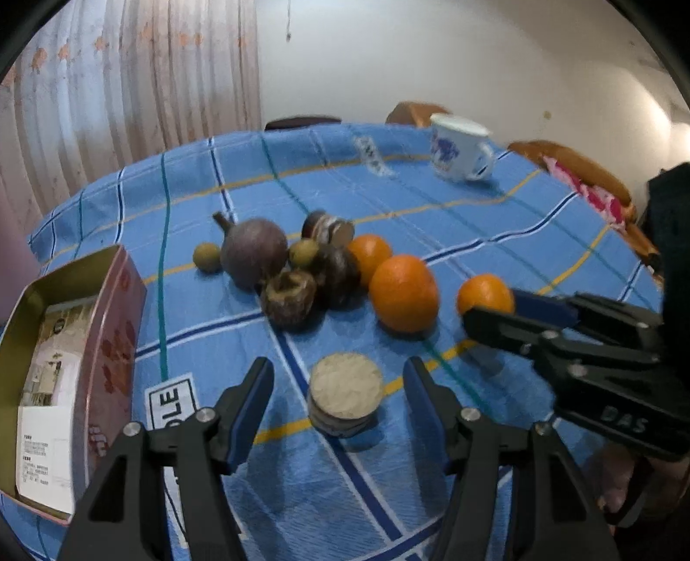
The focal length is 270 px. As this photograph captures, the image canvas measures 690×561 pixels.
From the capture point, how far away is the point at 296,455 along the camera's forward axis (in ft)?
0.339

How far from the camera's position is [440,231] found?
0.830ft

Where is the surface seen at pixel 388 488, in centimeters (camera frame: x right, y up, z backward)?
(2.1, -9.3, -9.2)

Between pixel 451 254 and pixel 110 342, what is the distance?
267 mm

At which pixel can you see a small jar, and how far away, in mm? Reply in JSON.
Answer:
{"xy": [330, 227], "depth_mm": 196}

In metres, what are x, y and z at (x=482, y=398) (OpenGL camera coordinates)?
(0.078, -0.065, -0.125)

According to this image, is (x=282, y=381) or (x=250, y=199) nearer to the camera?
(x=282, y=381)

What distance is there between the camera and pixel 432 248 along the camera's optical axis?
0.229 metres

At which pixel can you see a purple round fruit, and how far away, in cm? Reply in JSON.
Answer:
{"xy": [254, 253], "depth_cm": 16.4}

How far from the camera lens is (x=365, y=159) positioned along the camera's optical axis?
1.281 feet

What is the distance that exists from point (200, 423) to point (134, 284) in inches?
6.14

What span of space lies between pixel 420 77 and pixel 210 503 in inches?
106.51

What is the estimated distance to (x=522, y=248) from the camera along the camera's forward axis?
0.793 feet

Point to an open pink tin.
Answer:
(71,367)

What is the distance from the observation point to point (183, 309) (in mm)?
167

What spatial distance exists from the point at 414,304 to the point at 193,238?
220 millimetres

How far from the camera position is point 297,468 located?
9.8 centimetres

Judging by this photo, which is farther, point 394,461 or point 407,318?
point 407,318

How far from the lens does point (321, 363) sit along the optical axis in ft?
0.370
